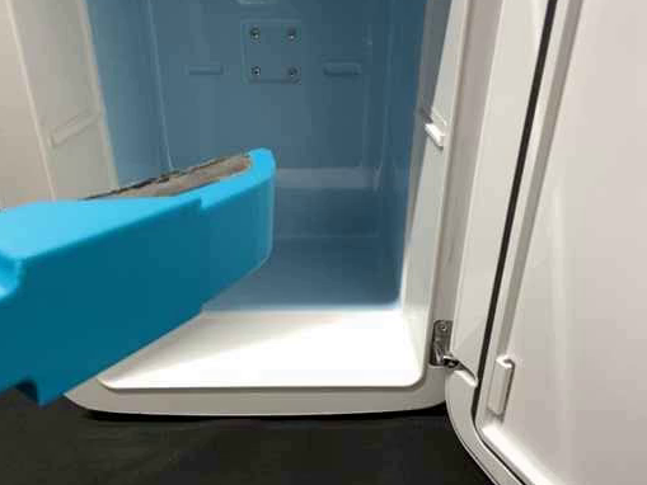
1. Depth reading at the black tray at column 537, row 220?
No black tray in this image.
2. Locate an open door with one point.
column 627, row 262
